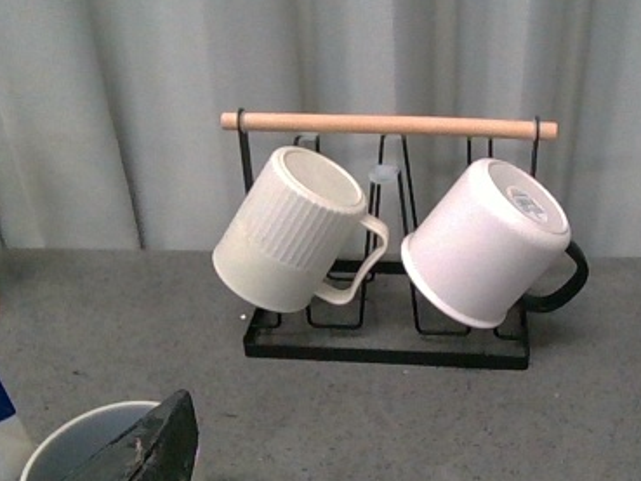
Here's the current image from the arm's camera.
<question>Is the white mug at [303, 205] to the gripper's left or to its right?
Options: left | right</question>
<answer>left</answer>
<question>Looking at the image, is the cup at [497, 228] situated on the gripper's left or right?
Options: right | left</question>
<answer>right</answer>
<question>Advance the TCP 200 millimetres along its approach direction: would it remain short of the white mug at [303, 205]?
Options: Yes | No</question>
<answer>Yes</answer>
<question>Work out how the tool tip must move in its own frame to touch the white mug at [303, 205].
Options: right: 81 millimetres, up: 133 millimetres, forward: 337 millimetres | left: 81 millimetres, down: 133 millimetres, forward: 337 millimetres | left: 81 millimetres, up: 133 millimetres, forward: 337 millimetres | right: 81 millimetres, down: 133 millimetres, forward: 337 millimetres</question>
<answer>left: 81 millimetres, down: 133 millimetres, forward: 337 millimetres</answer>
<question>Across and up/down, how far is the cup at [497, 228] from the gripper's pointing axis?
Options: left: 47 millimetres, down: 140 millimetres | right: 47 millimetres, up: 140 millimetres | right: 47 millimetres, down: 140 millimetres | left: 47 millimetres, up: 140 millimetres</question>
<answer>right: 47 millimetres, down: 140 millimetres</answer>
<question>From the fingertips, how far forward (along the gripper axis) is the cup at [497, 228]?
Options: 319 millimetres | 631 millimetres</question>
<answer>319 millimetres</answer>
